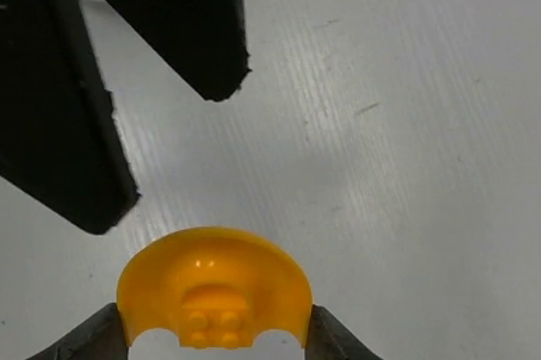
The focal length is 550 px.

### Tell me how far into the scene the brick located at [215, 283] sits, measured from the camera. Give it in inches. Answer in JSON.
{"value_in": 5.1}

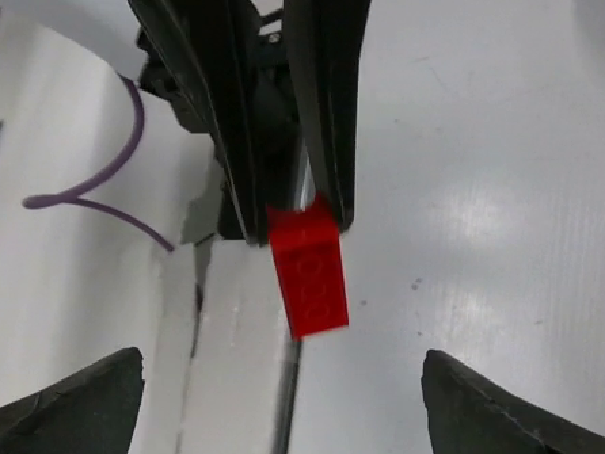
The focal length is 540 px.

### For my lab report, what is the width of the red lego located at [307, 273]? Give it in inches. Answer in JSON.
{"value_in": 0.6}

